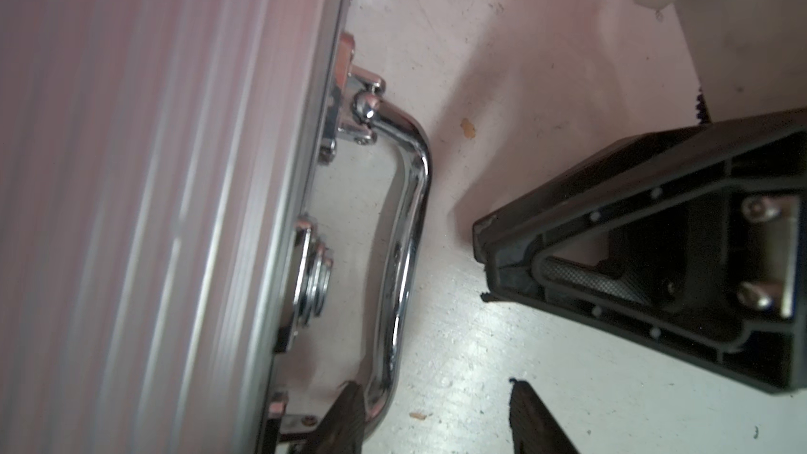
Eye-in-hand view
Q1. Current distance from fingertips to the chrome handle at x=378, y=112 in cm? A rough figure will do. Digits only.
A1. 9

